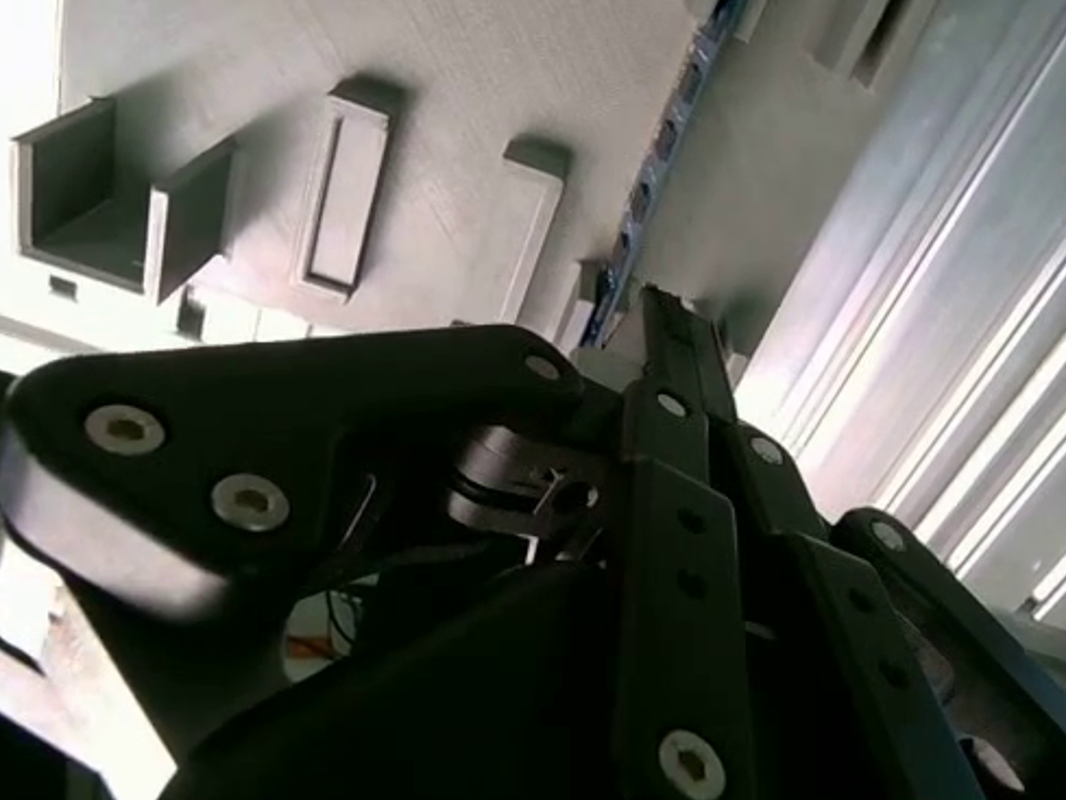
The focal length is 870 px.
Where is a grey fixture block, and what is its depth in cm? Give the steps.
Position in the image: (360, 107)
Endpoints: (319, 291), (369, 79)
Span in pixels = sqrt((369 - 319)^2 + (291 - 79)^2) = 218 px
Real span: about 6.0 cm
Distance = focal length * real span / span in pixels = 870 * 6.0 / 218 = 23.9 cm
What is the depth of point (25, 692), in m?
0.082
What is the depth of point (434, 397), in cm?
10.0
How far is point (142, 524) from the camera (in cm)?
6.8
